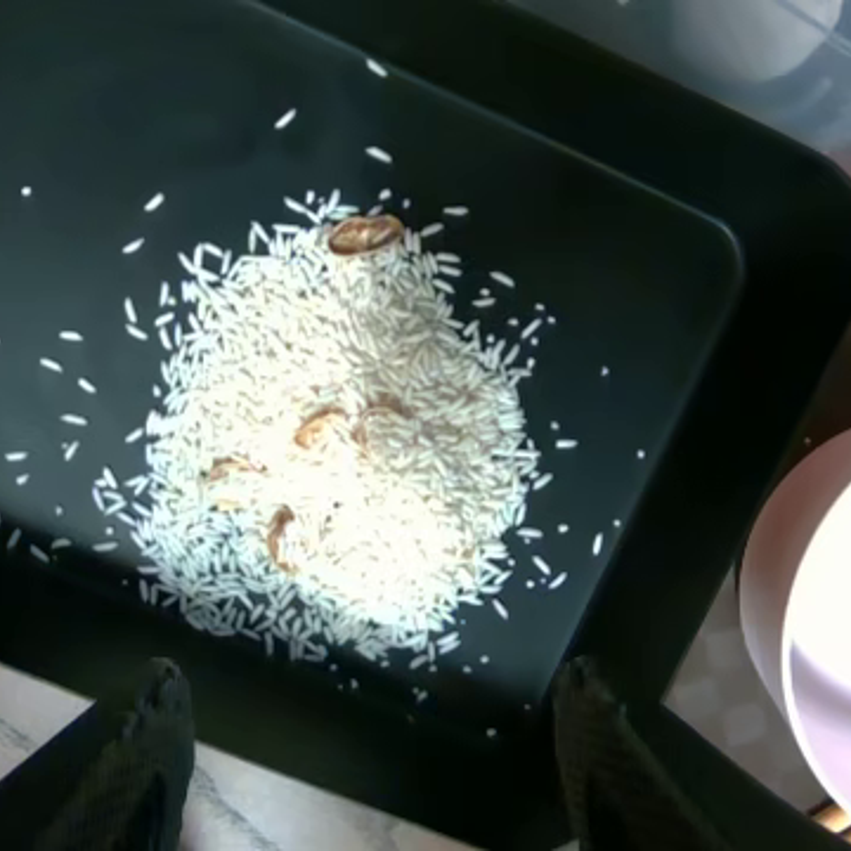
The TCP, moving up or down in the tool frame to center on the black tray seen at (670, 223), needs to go 29 millimeters up.
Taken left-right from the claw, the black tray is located 85 millimeters to the right.
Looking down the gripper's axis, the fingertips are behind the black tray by 147 millimeters.
